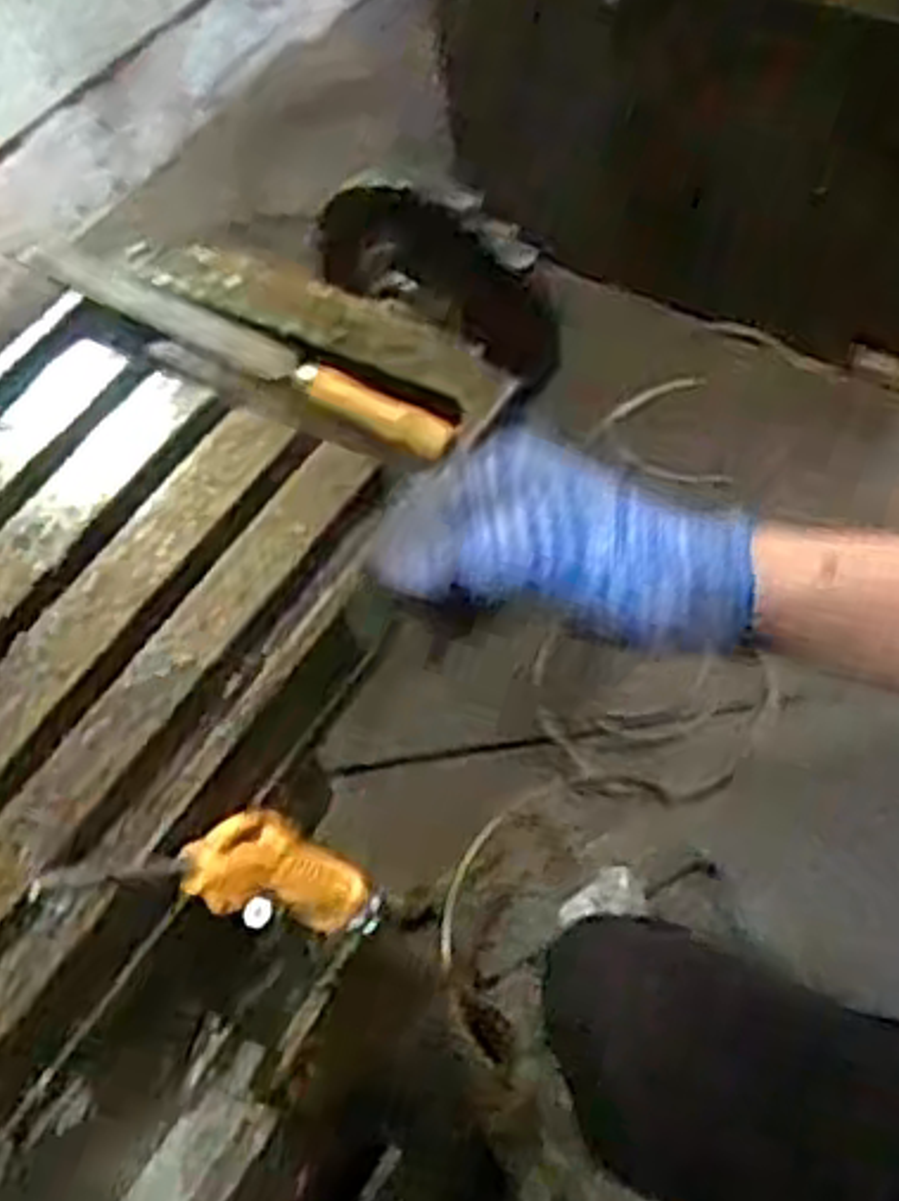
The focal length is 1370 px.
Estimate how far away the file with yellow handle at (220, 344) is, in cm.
65.7
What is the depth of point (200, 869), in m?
0.556
